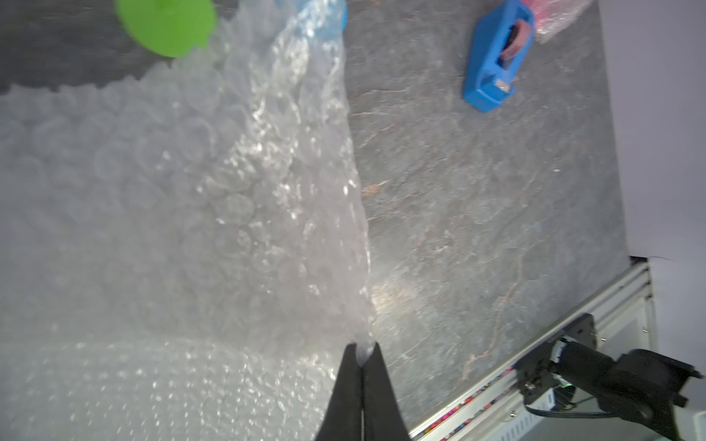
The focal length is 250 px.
farther from camera: the spot at pixel [336, 373] or the spot at pixel [474, 315]? -> The spot at pixel [474, 315].
How far away from the viewer does the spot at pixel [561, 148] sit? No need to be exact. -> 17 inches.
How far does the camera sit from the spot at pixel [480, 340]? No need to be exact. -> 14 inches.
